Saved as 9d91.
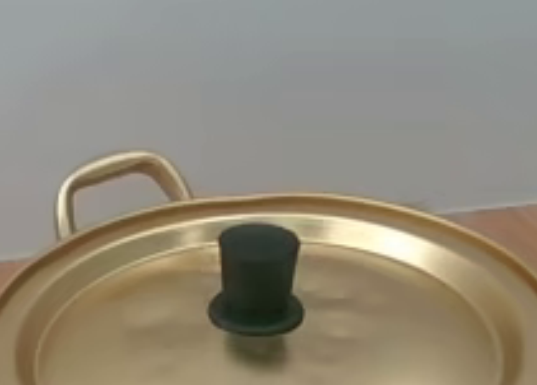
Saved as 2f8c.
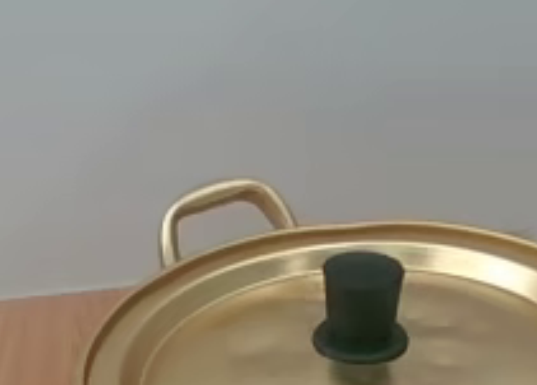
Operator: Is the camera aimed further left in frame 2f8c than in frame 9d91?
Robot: yes
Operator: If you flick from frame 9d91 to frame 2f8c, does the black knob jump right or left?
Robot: right
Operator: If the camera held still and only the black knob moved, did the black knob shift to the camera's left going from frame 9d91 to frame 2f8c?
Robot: no
